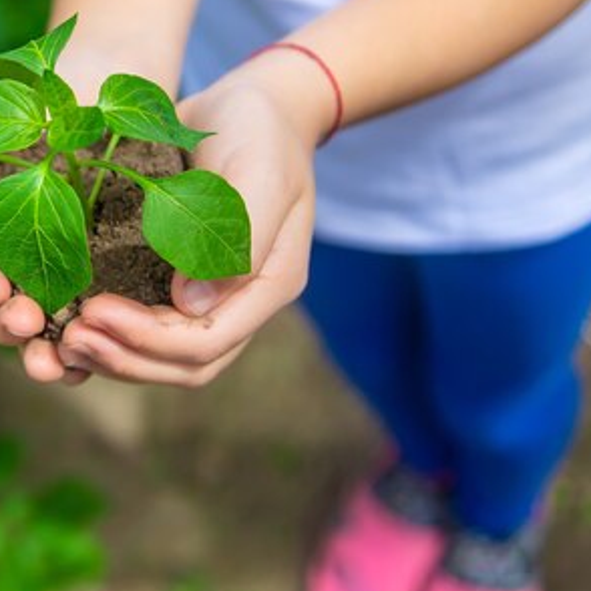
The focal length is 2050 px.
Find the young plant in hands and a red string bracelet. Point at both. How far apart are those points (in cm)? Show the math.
Young plant in hands: at (59, 179), depth: about 69.7 cm
Red string bracelet: at (326, 73), depth: about 79.7 cm
Offset in the image plane: about 11.3 cm
Depth offset = 79.7 - 69.7 = 10.0 cm
Straight-line distance = sqrt(offset in the image plane^2 + depth offset^2) = sqrt(11.3^2 + 10.0^2) = 15.1 cm
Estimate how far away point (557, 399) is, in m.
1.169
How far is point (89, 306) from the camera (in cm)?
72.9
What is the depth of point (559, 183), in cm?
95.9
